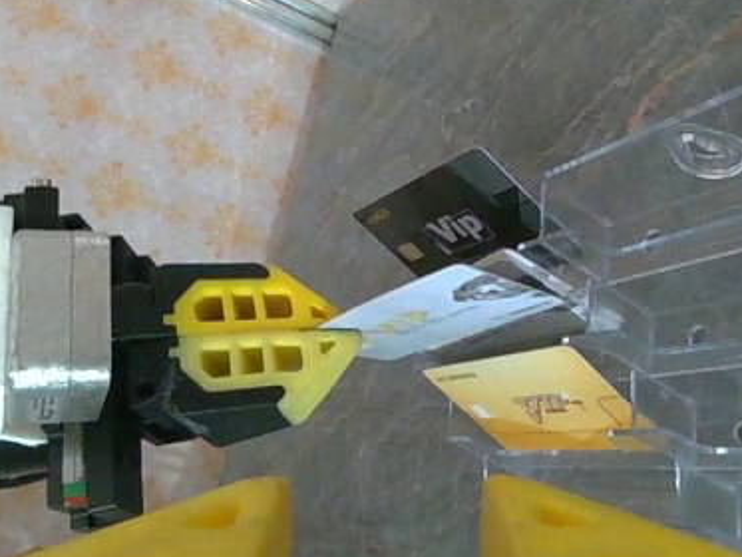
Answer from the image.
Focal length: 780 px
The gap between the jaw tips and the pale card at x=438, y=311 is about 173 mm.
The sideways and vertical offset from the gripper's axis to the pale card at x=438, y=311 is 17 mm right and 71 mm down.
